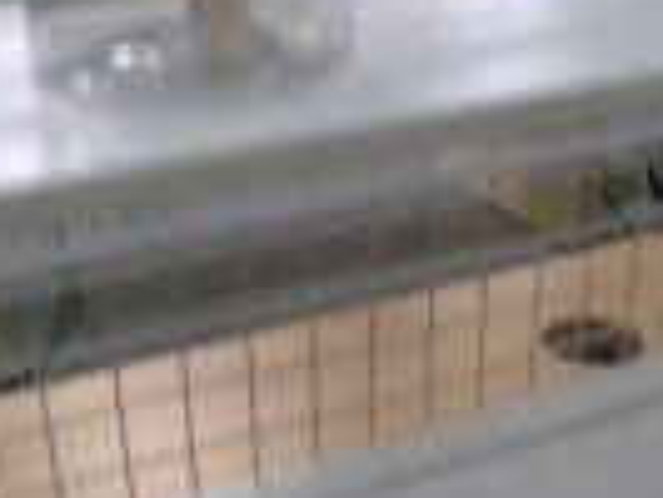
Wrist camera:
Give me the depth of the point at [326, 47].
Depth: 22.9 cm.

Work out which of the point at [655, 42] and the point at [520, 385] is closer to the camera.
Going with the point at [655, 42].

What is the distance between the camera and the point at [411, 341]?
Roughly 54.4 cm from the viewpoint.

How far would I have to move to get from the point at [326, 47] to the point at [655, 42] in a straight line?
It comes to 7.7 cm.

